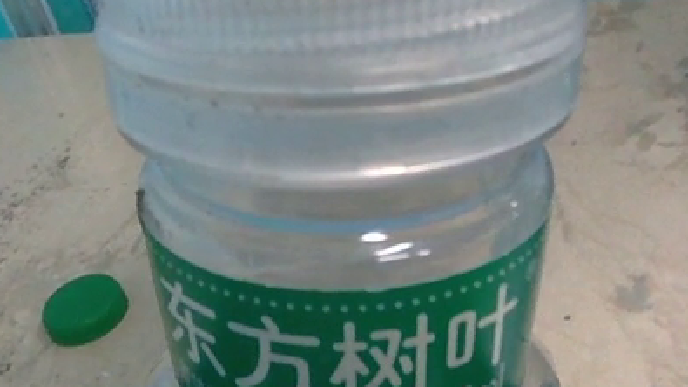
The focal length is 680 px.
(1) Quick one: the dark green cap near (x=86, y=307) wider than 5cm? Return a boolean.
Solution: False
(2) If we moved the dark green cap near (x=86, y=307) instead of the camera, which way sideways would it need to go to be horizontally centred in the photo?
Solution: Right
